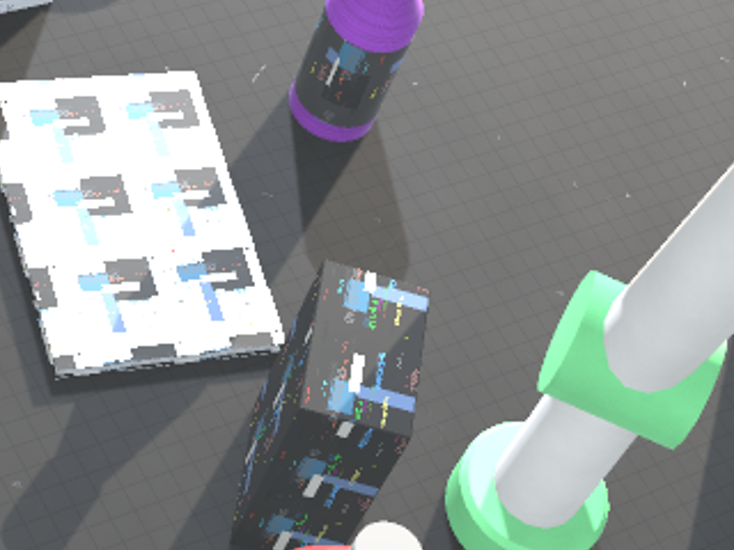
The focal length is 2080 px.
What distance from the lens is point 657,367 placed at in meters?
1.054

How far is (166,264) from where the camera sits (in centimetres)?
127.1

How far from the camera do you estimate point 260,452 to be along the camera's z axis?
3.809 feet

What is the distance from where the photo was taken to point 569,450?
1.146m

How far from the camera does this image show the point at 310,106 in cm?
136.2

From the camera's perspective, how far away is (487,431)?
1241 millimetres

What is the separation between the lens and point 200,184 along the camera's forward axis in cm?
131.4

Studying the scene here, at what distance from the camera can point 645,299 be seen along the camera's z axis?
1022 mm
